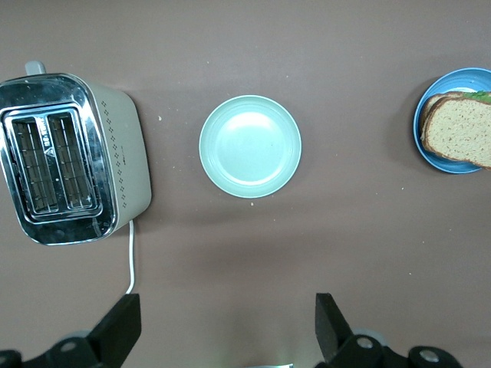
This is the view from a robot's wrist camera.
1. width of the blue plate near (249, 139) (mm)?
~198 millimeters.
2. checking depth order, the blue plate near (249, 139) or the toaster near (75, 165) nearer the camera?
The toaster.
